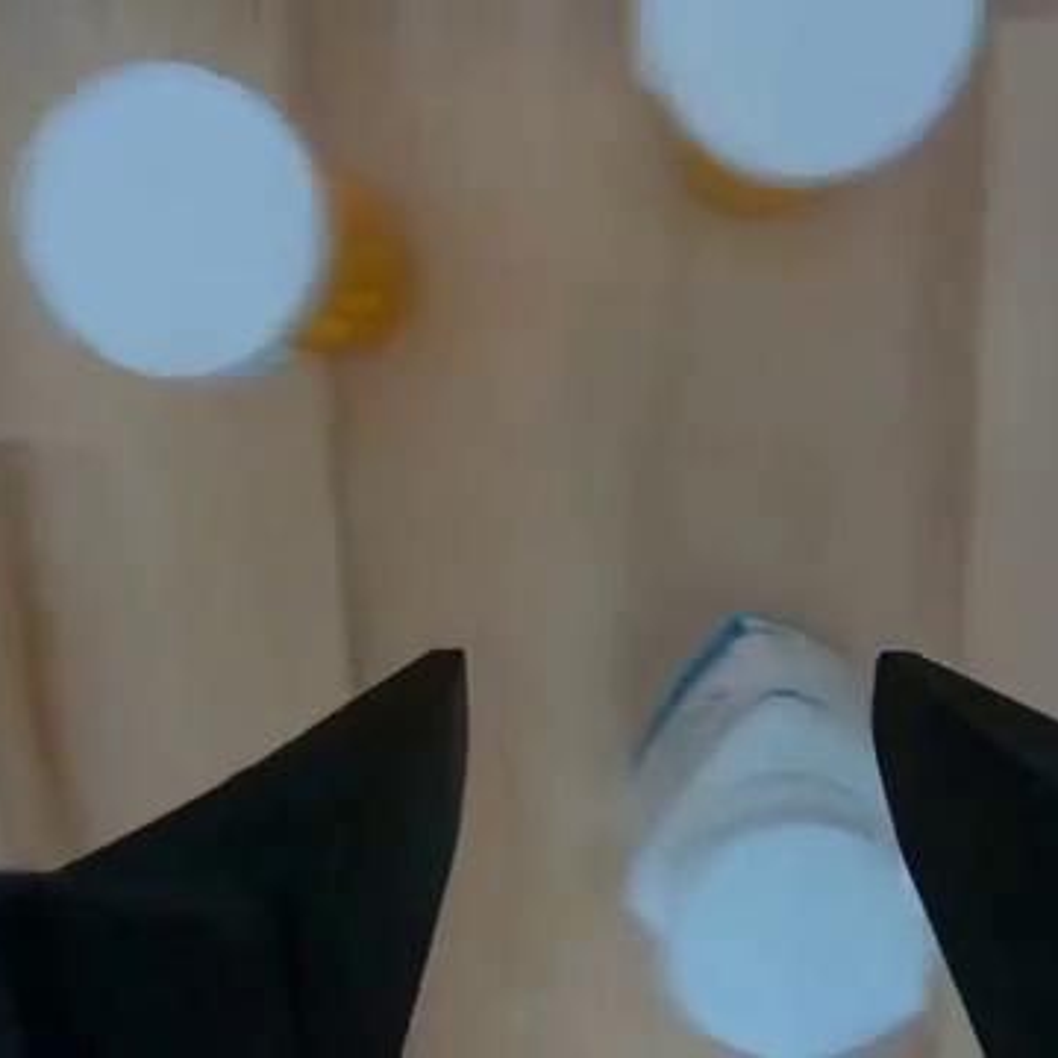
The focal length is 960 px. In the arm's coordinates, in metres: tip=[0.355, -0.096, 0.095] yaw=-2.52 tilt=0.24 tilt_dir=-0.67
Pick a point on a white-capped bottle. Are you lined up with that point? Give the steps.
White-capped bottle: at (786, 883)
Going straight down, the gripper lands at: (679, 566)
Error right in the picture ≈ 0.015 m
Error up in the picture ≈ -0.038 m
Picture right, in the arm's axes = (cos(yaw), sin(yaw)) = (cos(-2.52), sin(-2.52)) = (-0.813, -0.582)
Picture up, in the arm's axes = (-sin(yaw), cos(yaw)) = (0.582, -0.813)
Move = error right · picture right + error up · picture up = 0.015 · (-0.813, -0.582) + (-0.038) · (0.582, -0.813) = (-0.034, 0.022) m
Goal = tip + move = (0.355, -0.096) + (-0.034, 0.022) = (0.321, -0.074) m
Length of the move = √((-0.034)² + 0.022²) = 0.040 m
Lined up (within 0.02 m)? 0.040 ≥ 0.02, so no
